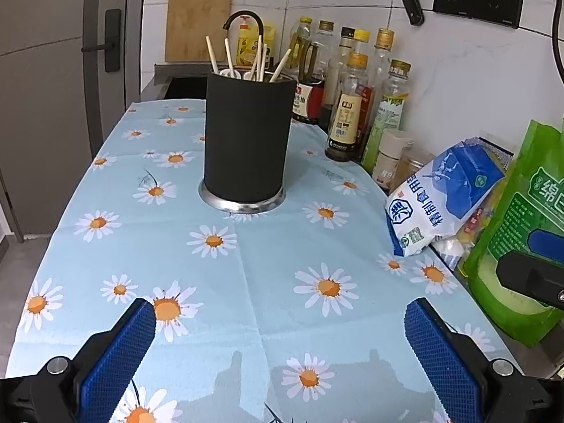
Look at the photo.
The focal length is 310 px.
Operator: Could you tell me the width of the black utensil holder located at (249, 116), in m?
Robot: 0.099 meters, roughly.
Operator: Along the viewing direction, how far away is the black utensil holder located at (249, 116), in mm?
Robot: The camera is 329 millimeters from the black utensil holder located at (249, 116).
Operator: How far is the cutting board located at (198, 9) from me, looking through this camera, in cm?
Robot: It's about 102.0 centimeters away.
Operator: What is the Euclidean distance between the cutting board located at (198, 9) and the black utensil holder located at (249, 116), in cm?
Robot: I'd say 104.4 centimeters.
